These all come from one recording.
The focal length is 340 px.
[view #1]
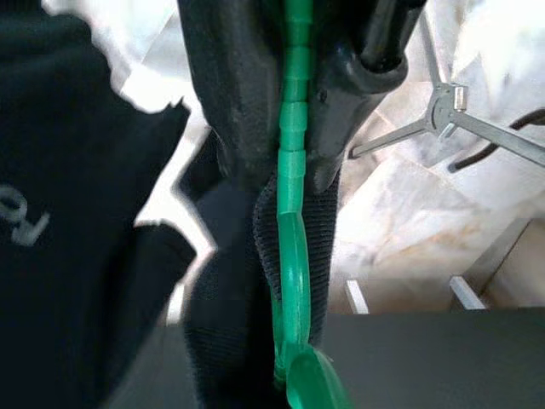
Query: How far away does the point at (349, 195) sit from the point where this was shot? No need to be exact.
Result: Close to 949 millimetres.
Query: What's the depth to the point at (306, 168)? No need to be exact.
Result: It's roughly 75 millimetres from the lens.
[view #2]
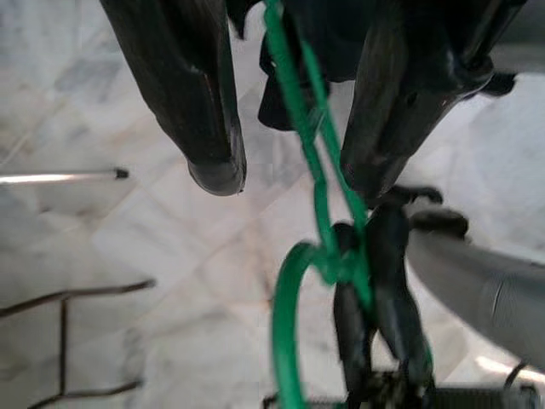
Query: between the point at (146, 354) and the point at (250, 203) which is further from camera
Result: That would be the point at (146, 354).
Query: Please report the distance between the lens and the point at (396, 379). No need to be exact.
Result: Approximately 146 millimetres.
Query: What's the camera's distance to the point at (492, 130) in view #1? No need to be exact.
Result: Maybe 428 millimetres.
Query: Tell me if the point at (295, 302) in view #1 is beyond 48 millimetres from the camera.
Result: yes
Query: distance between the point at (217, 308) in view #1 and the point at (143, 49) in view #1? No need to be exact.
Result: My estimate is 732 millimetres.
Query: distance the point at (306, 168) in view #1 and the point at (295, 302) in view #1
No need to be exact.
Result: About 30 millimetres apart.
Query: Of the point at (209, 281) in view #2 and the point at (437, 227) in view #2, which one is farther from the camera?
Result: Farther: the point at (209, 281) in view #2
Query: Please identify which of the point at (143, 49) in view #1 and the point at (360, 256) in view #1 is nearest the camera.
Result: Should be the point at (143, 49) in view #1.
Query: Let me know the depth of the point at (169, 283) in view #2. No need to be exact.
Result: Maybe 979 millimetres.
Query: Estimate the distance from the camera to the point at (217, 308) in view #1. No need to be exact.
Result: Approximately 105 millimetres.
